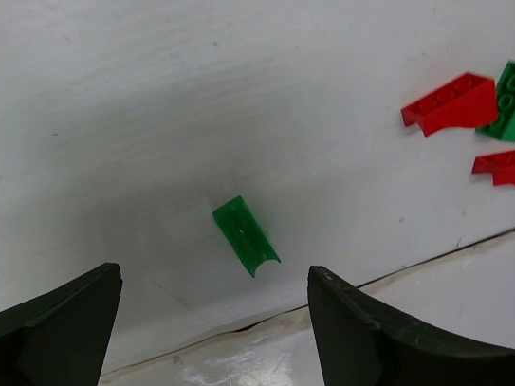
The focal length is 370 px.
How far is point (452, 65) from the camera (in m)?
0.158
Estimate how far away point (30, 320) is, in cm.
8.8
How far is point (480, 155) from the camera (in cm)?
18.5
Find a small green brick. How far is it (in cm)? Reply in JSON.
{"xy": [233, 217], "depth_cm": 17.2}
